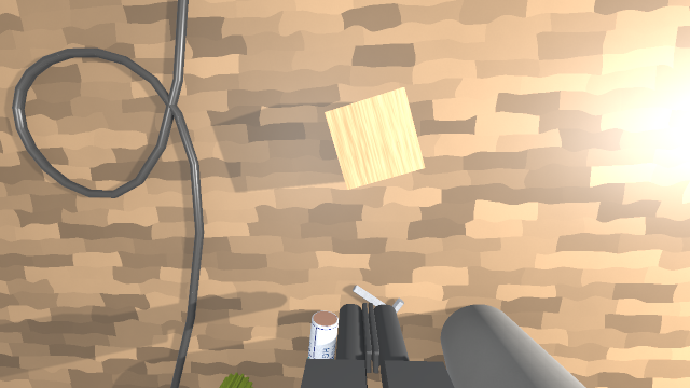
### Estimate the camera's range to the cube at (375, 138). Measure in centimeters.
14.1 centimeters or so.

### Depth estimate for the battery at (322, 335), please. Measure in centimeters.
Maybe 18.5 centimeters.

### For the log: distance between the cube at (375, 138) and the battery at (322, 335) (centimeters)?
My estimate is 13.2 centimeters.

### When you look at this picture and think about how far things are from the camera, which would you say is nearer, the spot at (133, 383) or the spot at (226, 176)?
The closer one is the spot at (226, 176).

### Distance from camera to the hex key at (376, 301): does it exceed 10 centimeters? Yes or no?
Yes

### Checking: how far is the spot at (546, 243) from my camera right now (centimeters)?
That's 18.3 centimeters.

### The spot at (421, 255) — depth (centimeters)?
Roughly 19.1 centimeters.

